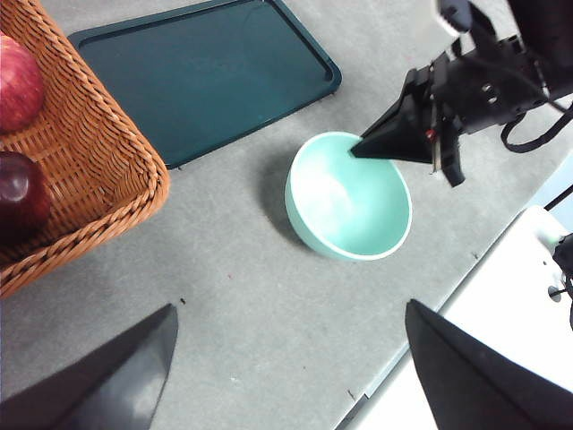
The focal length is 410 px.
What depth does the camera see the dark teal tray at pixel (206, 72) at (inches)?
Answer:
17 inches
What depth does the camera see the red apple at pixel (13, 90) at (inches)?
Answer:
11 inches
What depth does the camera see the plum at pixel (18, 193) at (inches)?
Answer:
10 inches
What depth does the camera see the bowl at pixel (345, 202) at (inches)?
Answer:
16 inches
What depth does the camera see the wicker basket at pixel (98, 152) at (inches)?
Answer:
13 inches
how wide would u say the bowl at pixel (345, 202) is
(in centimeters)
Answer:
12 centimeters
